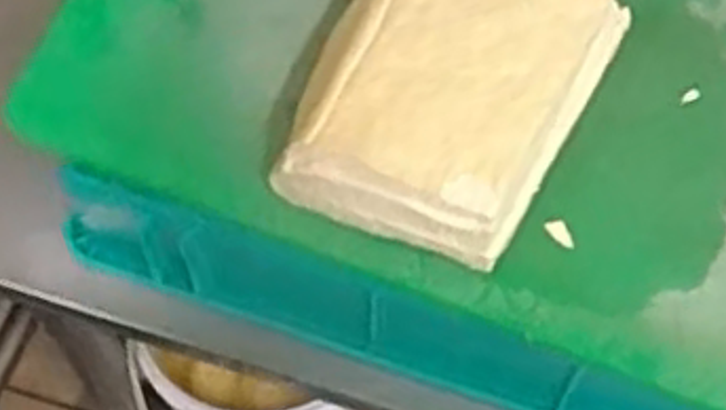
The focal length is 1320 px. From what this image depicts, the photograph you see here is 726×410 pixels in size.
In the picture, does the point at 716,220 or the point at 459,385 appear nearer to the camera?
the point at 716,220

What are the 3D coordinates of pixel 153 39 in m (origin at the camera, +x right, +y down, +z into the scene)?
(-0.113, -0.089, 0.728)

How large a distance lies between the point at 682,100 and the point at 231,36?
0.816 ft

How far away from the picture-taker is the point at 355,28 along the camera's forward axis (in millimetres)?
681

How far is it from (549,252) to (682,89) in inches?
4.95

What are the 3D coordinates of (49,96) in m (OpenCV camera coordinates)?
(-0.162, -0.056, 0.709)

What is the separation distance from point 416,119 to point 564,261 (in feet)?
0.357

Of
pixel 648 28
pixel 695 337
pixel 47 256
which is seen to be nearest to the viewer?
pixel 695 337

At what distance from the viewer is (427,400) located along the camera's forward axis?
76.2cm

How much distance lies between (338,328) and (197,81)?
0.162 metres

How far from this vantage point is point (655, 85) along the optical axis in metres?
0.720

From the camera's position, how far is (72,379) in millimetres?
1547

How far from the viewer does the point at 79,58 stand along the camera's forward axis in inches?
28.34

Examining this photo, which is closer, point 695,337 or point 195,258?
point 695,337

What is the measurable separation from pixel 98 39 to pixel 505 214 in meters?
0.246

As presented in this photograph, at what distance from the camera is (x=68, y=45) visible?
0.724m

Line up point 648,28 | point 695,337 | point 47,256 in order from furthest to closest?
point 47,256 > point 648,28 > point 695,337

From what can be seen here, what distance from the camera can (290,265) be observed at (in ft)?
2.367

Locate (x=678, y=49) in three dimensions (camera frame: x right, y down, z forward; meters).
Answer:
(0.176, -0.087, 0.727)

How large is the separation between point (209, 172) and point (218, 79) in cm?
5.2

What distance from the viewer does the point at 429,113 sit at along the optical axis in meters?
0.646

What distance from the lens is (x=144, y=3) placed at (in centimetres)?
74.0

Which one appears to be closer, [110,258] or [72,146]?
[72,146]
